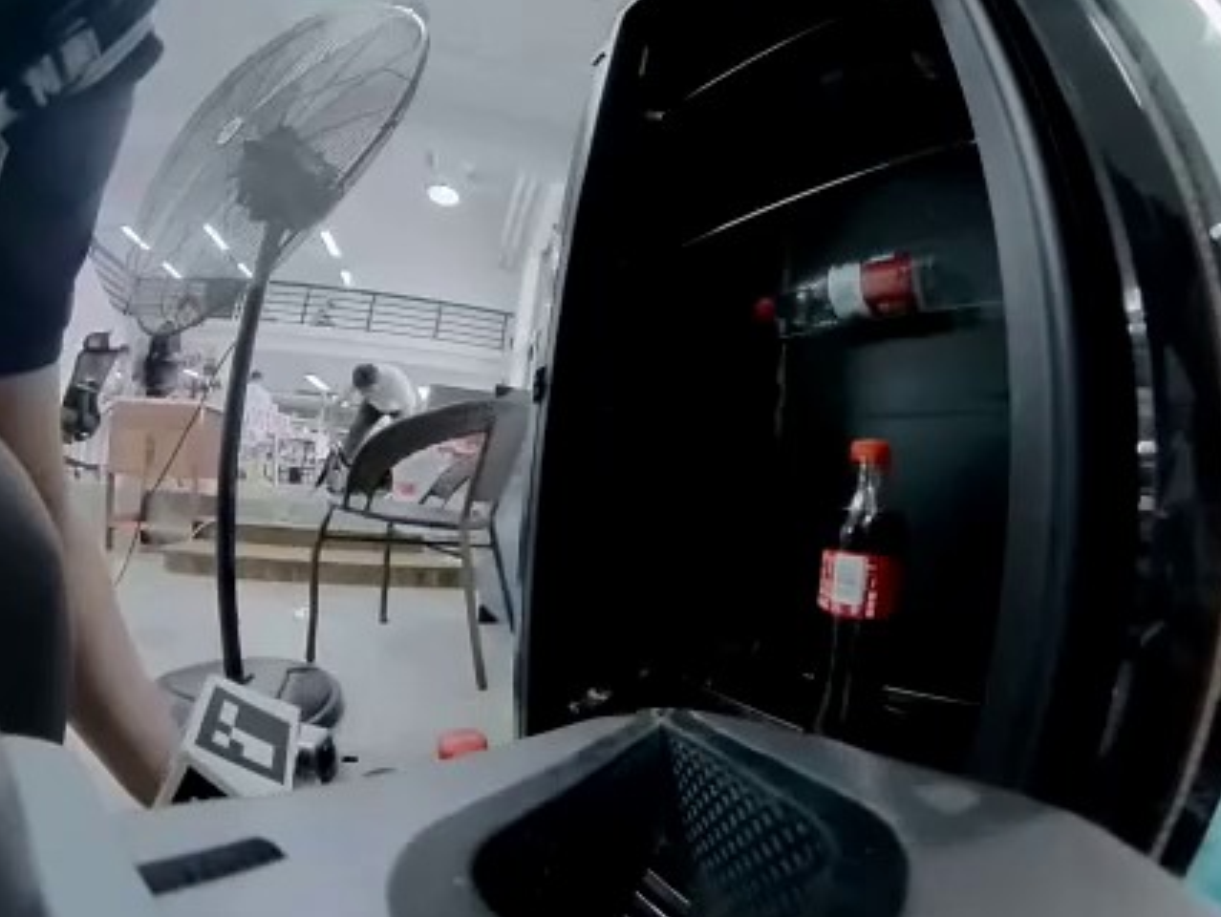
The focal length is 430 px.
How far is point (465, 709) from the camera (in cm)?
86.5
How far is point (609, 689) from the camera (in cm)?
38.9
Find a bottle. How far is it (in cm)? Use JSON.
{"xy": [861, 580], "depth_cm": 27.8}
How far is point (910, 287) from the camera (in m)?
0.376
